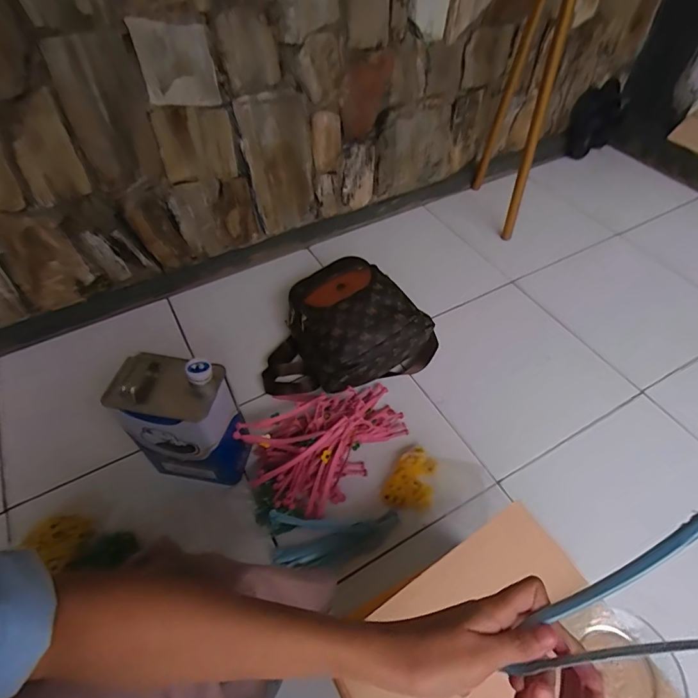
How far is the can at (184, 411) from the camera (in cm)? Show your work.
Opposite edges: (101, 403), (235, 403)
Actual span ≈ 22.8 cm
Span in the image = 235 - 101 = 134 px
Focal length ≈ 440 px
Depth = focal length * actual span / span in the image = 440 * 22.8 / 134 = 74.9 cm
